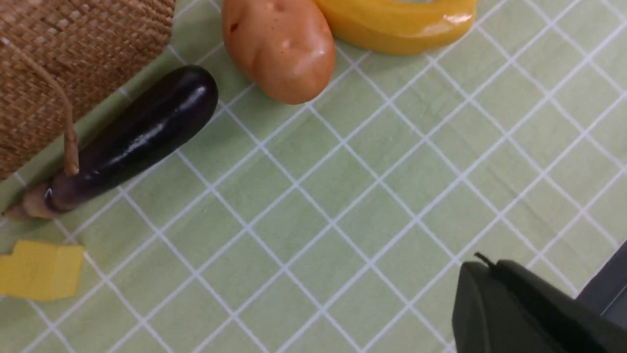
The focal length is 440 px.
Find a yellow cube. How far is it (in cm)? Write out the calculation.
Position in the image: (39, 269)
Edges: (37, 300), (43, 242)
Apparent size = √((43 - 37)² + (300 - 242)²) = 58 px
Physical size ≈ 3.6 cm
Depth = focal length × physical size / apparent size = 440 × 3.6 / 58 = 27.3 cm
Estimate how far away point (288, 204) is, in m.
0.319
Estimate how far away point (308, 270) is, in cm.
31.1
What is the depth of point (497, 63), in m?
0.351
